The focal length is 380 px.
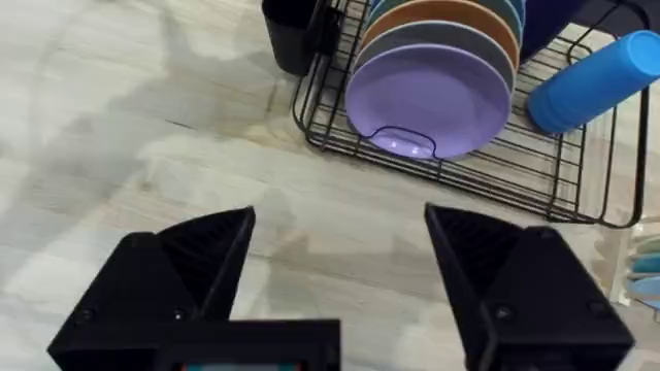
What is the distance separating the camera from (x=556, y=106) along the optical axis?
0.471 meters

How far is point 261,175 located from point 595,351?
0.393 meters

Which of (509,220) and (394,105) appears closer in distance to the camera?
(394,105)

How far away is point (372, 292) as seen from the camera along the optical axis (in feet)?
1.471

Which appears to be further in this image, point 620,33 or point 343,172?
point 620,33

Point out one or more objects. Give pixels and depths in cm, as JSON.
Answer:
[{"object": "table", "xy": [134, 113], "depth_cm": 46.0}]

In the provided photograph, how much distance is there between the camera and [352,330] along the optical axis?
436mm

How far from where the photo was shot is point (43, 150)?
437 mm

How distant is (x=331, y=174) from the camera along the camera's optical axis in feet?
1.556

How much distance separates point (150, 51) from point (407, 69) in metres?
0.328

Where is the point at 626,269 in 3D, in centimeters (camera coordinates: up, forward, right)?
(-11.5, 48.1, 37.3)

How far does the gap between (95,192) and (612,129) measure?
2.126 feet

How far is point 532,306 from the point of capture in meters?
0.121

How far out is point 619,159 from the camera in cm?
53.6

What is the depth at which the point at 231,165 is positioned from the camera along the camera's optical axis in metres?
0.461

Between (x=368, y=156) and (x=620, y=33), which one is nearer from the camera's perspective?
(x=368, y=156)

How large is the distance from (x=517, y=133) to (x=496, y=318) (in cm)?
46.7

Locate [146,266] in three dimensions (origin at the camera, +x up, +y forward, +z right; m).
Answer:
(-0.032, 0.140, -0.069)
